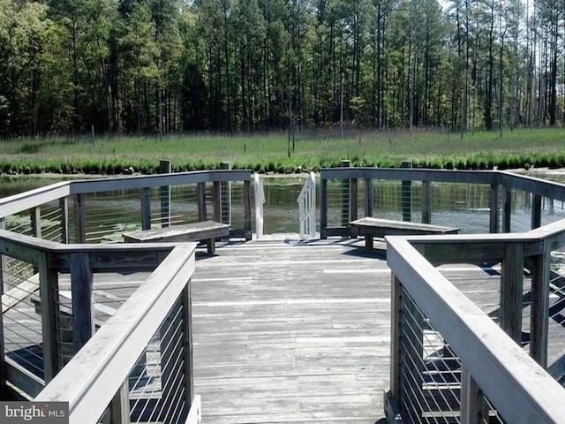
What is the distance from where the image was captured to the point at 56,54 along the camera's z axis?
4281 centimetres

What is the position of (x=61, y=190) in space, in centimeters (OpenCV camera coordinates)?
(-198, -19, 580)

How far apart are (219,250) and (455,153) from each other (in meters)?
17.4

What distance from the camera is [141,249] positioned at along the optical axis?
286 cm

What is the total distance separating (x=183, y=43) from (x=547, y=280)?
48.4 m

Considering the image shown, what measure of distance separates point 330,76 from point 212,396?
48533mm

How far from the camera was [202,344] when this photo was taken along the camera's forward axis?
420 cm

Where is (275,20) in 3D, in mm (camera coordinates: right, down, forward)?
(-490, -14134, 47812)

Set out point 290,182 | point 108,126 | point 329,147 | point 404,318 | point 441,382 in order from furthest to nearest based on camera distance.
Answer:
1. point 108,126
2. point 329,147
3. point 290,182
4. point 441,382
5. point 404,318

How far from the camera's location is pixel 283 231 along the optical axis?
12.3m

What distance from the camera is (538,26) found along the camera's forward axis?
1999 inches

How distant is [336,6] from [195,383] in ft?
150

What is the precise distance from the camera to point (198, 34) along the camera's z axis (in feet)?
157

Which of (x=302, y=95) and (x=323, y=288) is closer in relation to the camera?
(x=323, y=288)

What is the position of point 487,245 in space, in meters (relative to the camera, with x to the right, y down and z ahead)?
(0.91, 0.15, 2.88)

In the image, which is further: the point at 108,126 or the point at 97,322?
the point at 108,126

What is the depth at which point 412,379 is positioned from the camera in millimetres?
2721

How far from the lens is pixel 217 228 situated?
6.93m

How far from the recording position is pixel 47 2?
48.4m

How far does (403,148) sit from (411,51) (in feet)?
97.5

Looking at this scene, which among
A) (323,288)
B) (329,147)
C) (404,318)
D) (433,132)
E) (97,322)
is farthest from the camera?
(433,132)

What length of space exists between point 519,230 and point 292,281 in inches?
221

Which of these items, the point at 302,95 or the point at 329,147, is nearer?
the point at 329,147
